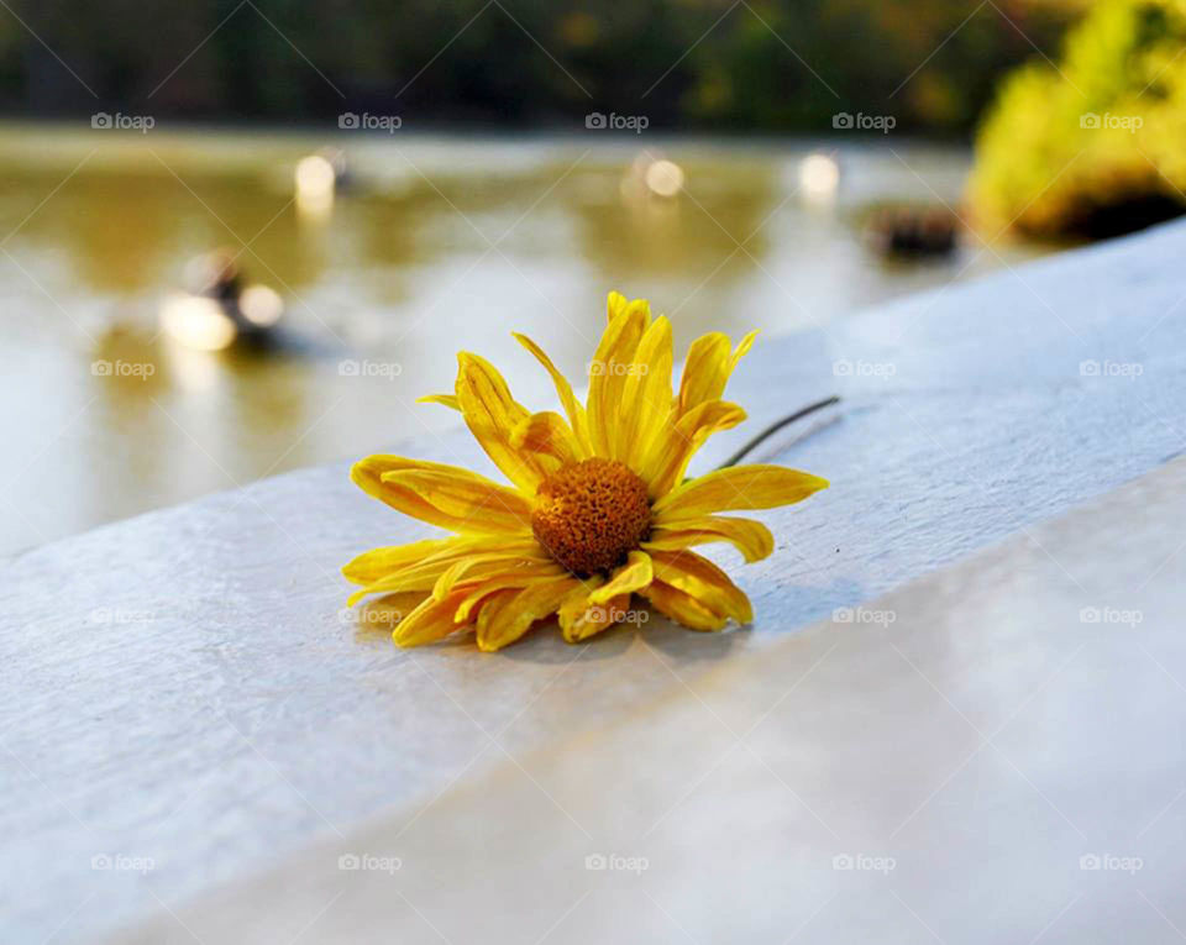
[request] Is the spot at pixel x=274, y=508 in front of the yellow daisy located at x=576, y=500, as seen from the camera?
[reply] No.
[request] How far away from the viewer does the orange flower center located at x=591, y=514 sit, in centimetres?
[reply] 25.6
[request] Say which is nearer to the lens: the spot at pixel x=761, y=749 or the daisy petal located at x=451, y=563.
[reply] spot at pixel x=761, y=749
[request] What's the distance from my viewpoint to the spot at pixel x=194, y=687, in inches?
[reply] 9.6
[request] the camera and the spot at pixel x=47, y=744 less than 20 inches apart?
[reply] Yes.
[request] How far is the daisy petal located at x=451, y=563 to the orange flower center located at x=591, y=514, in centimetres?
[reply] 1.8
